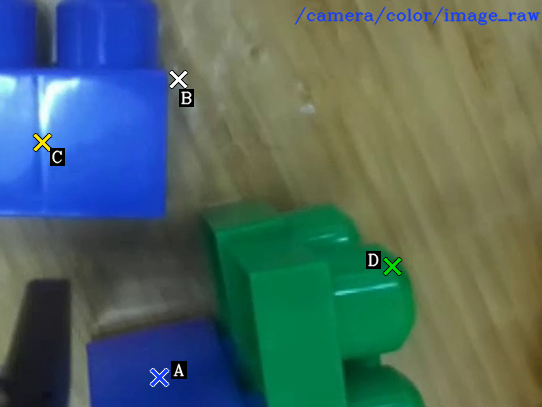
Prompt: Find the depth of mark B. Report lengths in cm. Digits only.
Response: 25.1

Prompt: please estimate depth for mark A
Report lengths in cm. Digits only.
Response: 22.7

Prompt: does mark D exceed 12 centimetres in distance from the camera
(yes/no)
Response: Yes.

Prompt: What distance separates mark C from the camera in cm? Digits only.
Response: 21.4

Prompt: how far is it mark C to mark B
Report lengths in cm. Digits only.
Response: 5.2

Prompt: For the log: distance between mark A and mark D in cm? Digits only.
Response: 6.5

